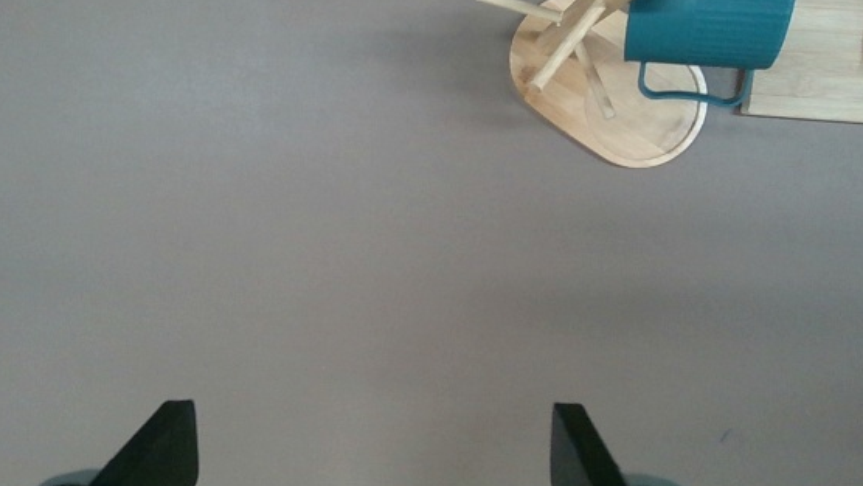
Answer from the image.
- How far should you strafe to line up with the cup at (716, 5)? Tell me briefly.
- That's 0.204 metres to the right.
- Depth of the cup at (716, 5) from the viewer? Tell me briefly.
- Around 0.380 metres.
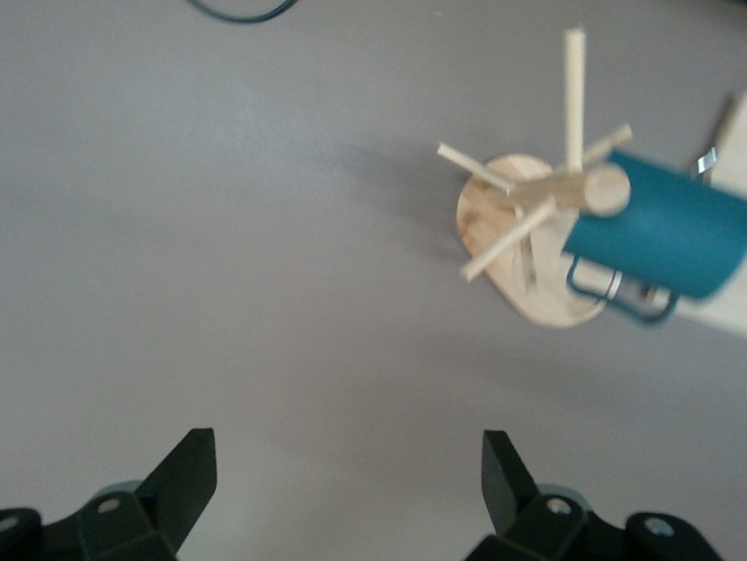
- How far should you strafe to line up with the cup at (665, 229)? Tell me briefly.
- That's 0.186 metres to the right.
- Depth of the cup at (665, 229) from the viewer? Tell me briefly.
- Around 0.274 metres.
